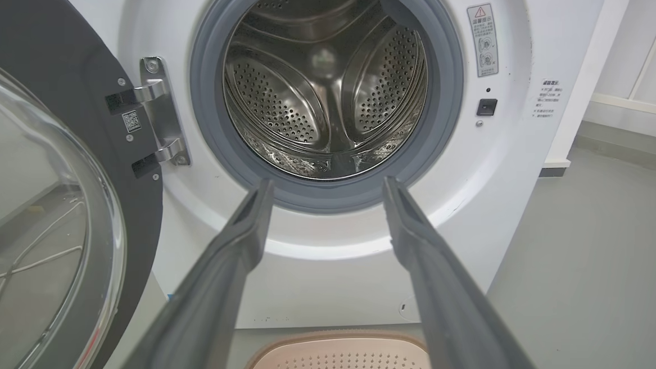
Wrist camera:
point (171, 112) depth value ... 346 millimeters
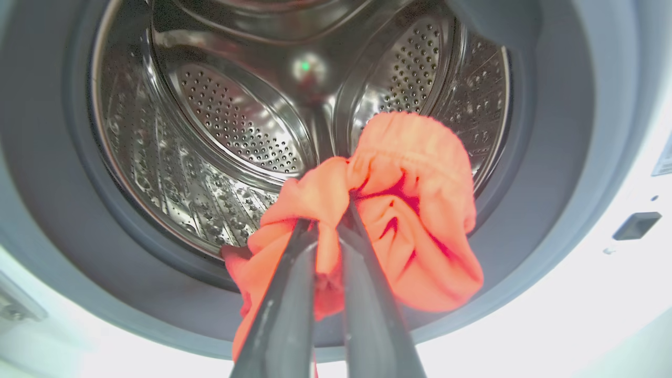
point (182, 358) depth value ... 232 millimeters
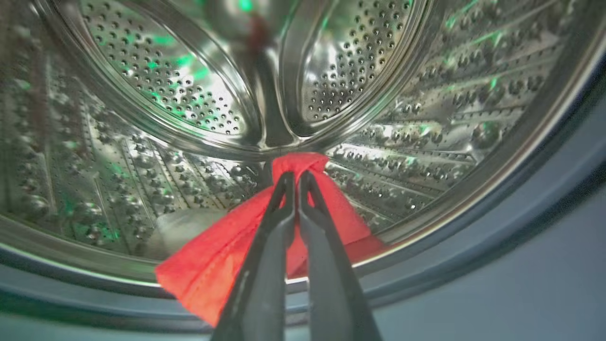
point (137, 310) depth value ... 164 millimeters
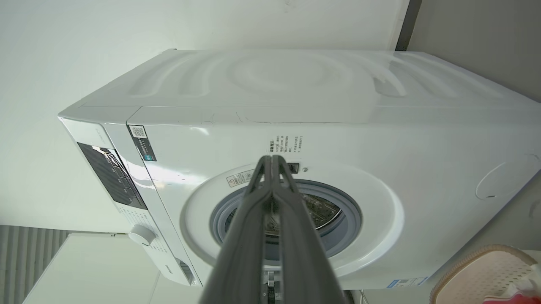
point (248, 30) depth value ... 748 millimeters
